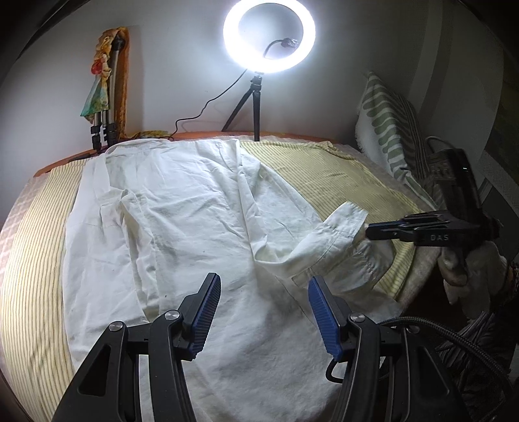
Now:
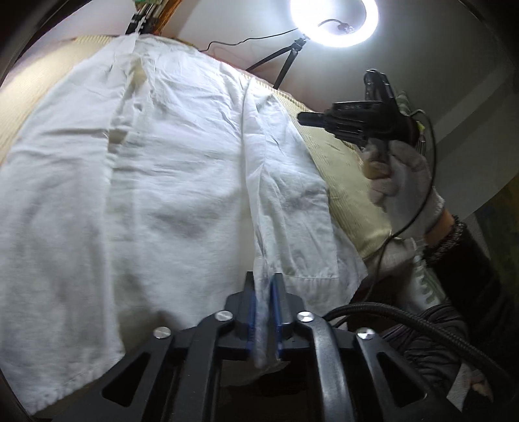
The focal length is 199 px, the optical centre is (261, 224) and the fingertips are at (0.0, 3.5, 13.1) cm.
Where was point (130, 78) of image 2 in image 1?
[125, 228]
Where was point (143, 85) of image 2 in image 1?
[141, 234]
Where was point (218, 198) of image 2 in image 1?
[257, 328]
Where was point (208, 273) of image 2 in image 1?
[270, 386]
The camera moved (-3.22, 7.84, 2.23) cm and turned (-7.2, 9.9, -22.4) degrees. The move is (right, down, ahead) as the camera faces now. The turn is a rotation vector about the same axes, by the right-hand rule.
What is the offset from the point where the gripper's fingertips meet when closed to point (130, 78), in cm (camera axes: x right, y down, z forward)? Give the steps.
In image 1: (125, 228)
Lens distortion: too large to triangulate
Estimated depth ≈ 14.1 cm
Right of the camera ≈ -14.7 cm
Down from the camera ≈ -16.3 cm
From the fingertips = (right, down, depth) − fingertips = (-14.7, -16.3, 14.1) − (0.0, 3.5, 13.1) = (-14.7, -19.8, 1.0) cm
Between the fingers? no
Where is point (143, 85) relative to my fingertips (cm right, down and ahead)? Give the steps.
In image 1: (141, 234)
Lens distortion: too large to triangulate
Estimated depth ≈ 14.8 cm
Right of the camera ≈ -12.7 cm
Down from the camera ≈ -15.0 cm
From the fingertips = (right, down, depth) − fingertips = (-12.7, -15.0, 14.8) − (0.0, 3.5, 13.1) = (-12.7, -18.5, 1.7) cm
Between the fingers? no
